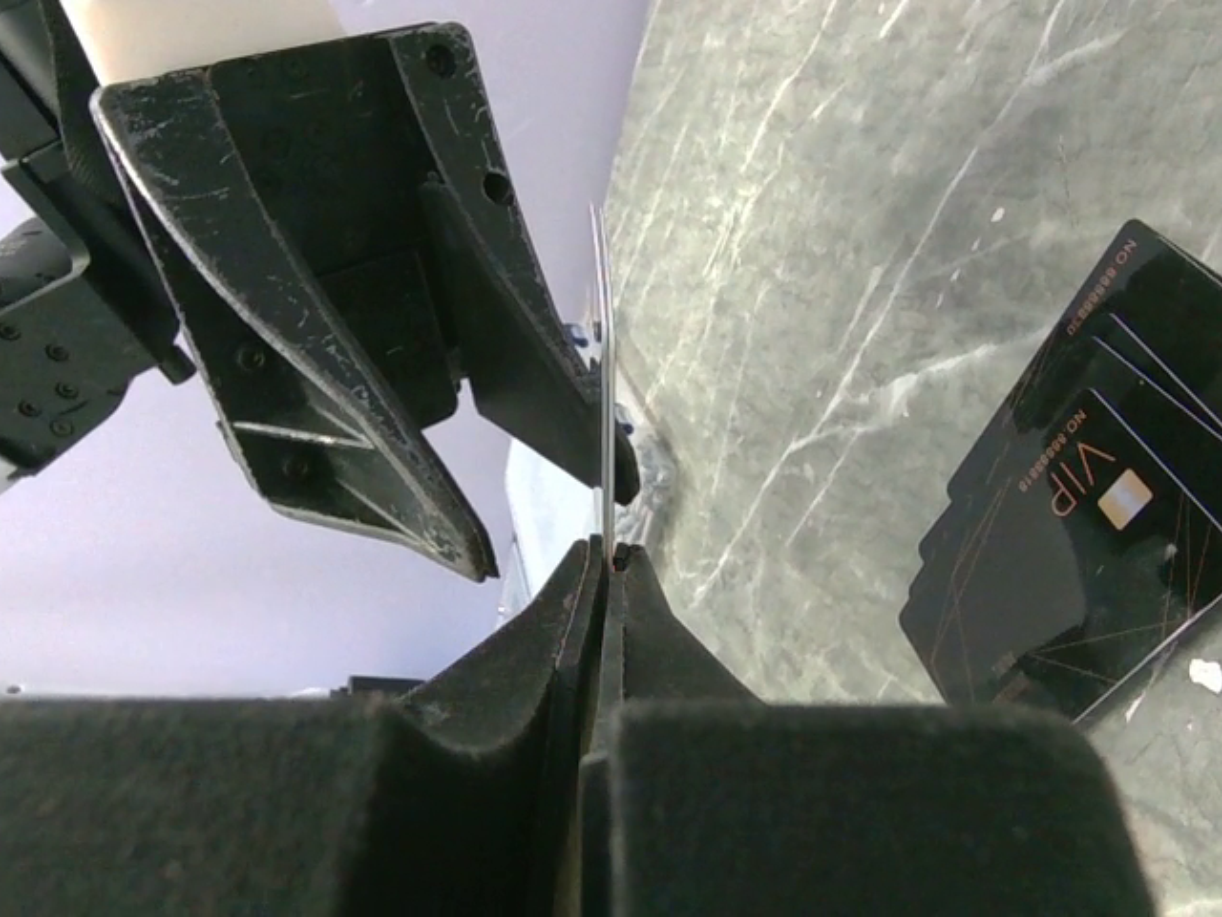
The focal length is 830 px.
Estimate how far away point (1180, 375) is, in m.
0.171
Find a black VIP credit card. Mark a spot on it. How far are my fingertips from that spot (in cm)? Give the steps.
Where the fingertips would meet: at (611, 559), depth ≈ 14.9 cm
Black VIP credit card: at (1096, 558), depth ≈ 18.0 cm
Forward = object depth - fingertip depth = 18.0 - 14.9 = 3.1 cm
Right of the fingertips ≈ 10.5 cm
Down from the fingertips ≈ 0.4 cm
Total distance = √(forward² + right² + down²) = √(3.1² + 10.5² + 0.4²) = 11.0 cm
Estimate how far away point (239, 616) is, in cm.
72.5
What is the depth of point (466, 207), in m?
0.194
